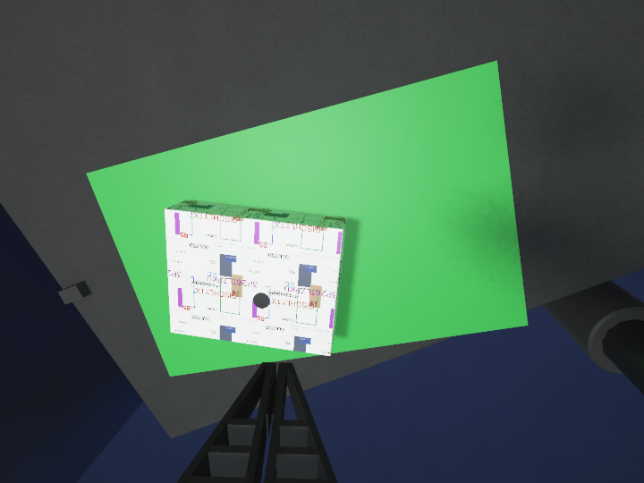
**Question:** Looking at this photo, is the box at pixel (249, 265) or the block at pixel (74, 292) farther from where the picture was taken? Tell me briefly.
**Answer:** Looks like the block.

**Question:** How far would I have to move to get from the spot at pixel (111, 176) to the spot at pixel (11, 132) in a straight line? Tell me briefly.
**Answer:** That's roughly 14.4 cm.

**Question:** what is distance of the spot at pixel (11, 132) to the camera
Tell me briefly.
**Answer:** The camera is 49.6 cm from the spot at pixel (11, 132).

